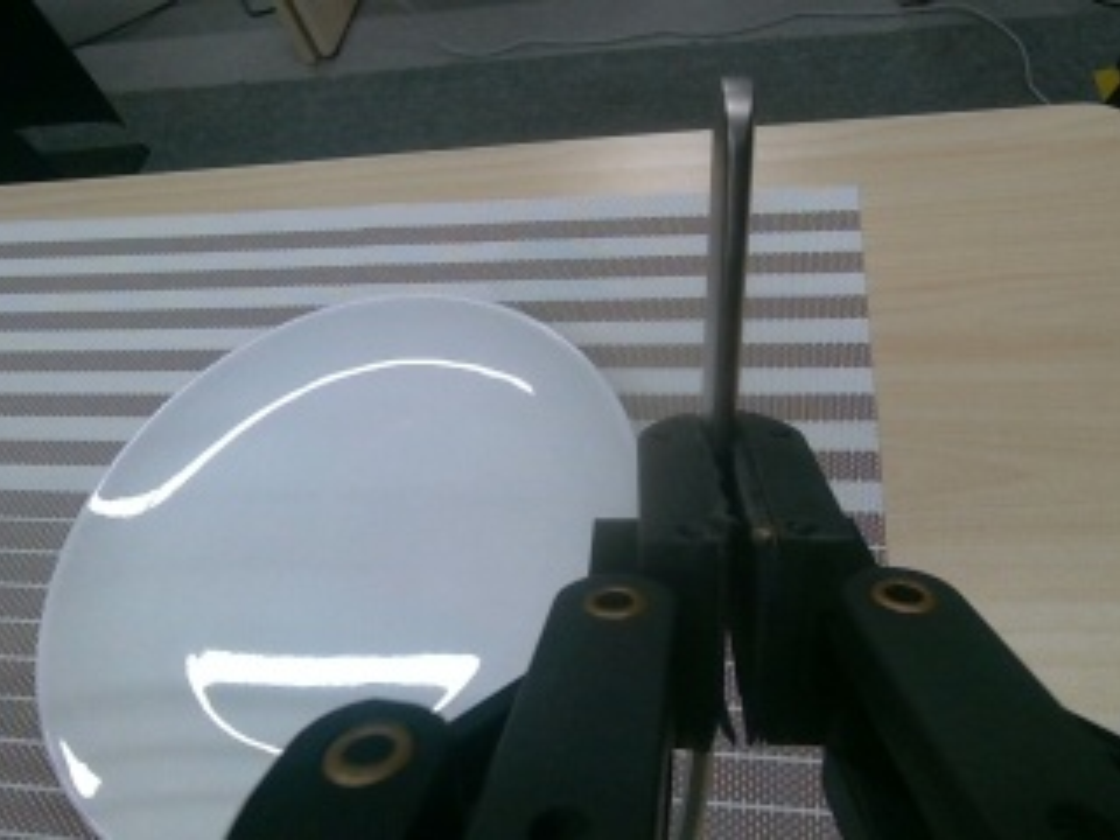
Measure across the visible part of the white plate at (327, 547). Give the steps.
True size ≈ 20.1 cm
Edge pixels: (39, 690), (611, 395)
Size in the image = √((611 - 39)² + (690 - 395)²) = 644 px
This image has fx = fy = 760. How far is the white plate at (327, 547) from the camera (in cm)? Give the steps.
Distance from the camera = focal length · true size / size in the image = 760 · 20.1 / 644 = 23.7 cm
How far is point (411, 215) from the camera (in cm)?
34.8
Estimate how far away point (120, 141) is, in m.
1.448
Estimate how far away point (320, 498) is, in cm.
26.9
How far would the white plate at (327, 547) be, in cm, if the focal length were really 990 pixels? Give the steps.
Distance from the camera = focal length · true size / size in the image = 990 · 20.1 / 644 = 30.9 cm
